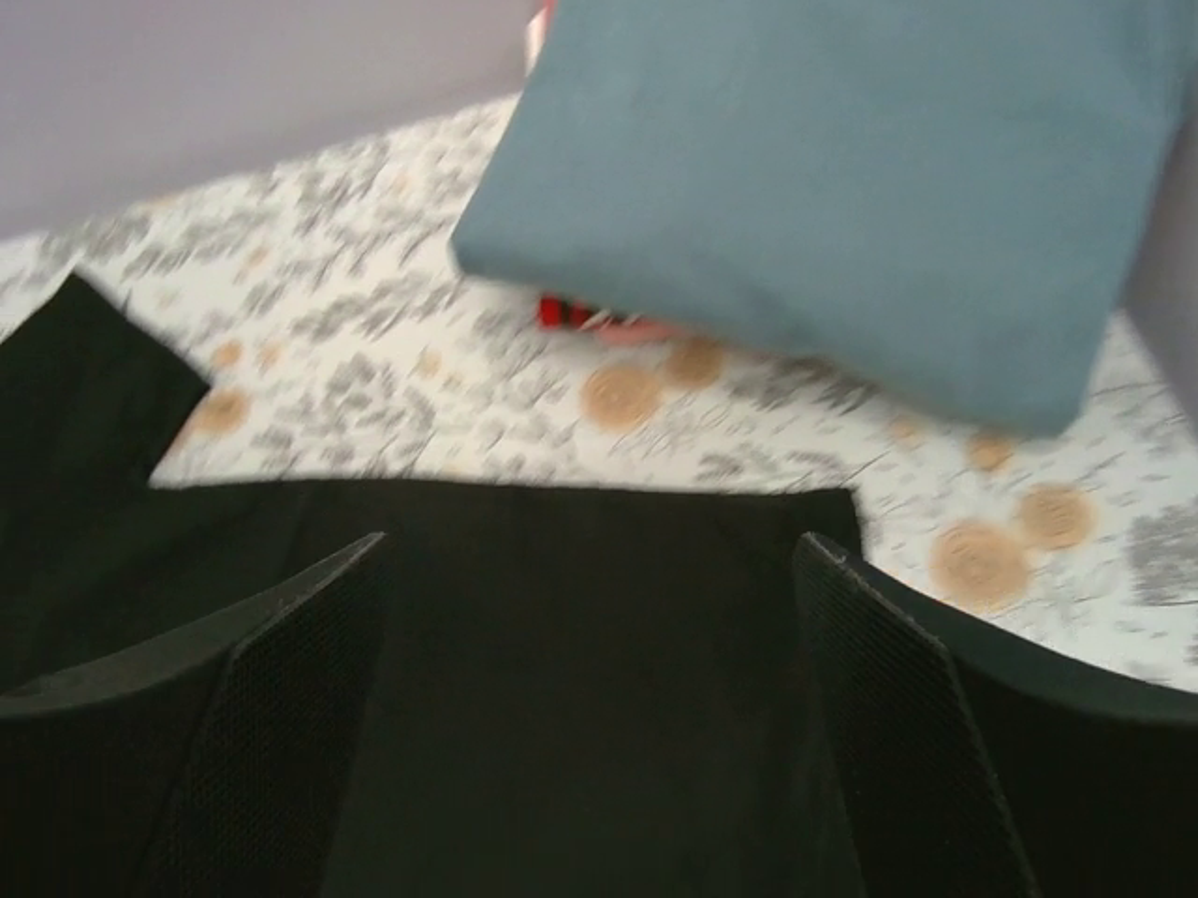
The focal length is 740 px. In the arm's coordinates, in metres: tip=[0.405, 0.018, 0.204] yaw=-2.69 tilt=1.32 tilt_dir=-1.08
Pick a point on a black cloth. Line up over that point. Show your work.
Black cloth: pixel (584, 715)
Where the gripper would land: (665, 684)
Error right in the image ≈ -0.035 m
Error up in the image ≈ -0.012 m
Image right, in the arm's axes = (cos(yaw), sin(yaw)) = (cos(-2.69), sin(-2.69)) = (-0.900, -0.436)
Image up, in the arm's axes = (-sin(yaw), cos(yaw)) = (0.436, -0.900)
Move = error right × image right + error up × image up = -0.035 × (-0.900, -0.436) + (-0.012) × (0.436, -0.900) = (0.026, 0.026) m
Target = tip + move = (0.405, 0.018) + (0.026, 0.026) = (0.431, 0.044) m
Distance to move = √(0.026² + 0.026²) = 0.037 m
Lined up before moving (within 0.02 m)? 0.037 ≥ 0.02, so no
